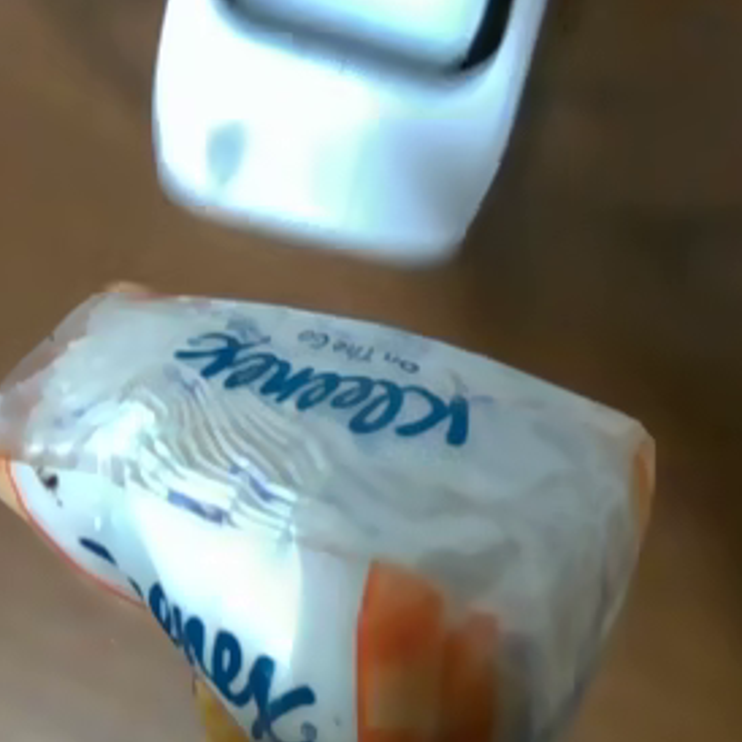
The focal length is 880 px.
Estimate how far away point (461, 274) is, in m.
0.280
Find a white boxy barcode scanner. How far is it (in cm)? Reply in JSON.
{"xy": [345, 52], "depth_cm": 20.5}
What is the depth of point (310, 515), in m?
0.073
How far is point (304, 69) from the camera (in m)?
0.205
